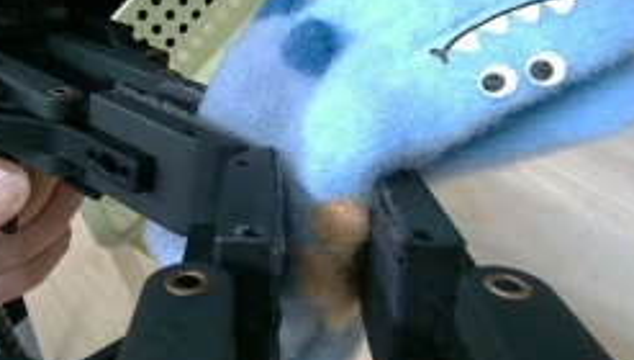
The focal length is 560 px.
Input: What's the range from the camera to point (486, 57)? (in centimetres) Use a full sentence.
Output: The estimated depth of point (486, 57) from the camera is 8.7 cm.
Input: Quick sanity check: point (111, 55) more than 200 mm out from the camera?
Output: Nope.
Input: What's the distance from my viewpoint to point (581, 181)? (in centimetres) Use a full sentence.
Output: In camera coordinates, point (581, 181) has a depth of 24.7 cm.
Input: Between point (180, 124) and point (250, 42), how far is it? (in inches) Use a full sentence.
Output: In the real scene, point (250, 42) and point (180, 124) are separated by 0.9 in, point to point.
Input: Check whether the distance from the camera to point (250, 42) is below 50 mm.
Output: Nope.
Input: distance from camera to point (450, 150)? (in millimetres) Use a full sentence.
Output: The z-distance from the camera to point (450, 150) is 94 mm.
